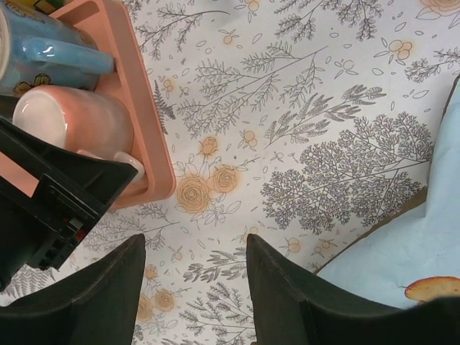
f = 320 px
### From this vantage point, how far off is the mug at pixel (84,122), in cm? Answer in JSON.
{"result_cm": 29.4}

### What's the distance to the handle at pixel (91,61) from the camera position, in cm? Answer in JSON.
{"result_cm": 29.4}

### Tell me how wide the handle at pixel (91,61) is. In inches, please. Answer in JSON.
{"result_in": 0.7}

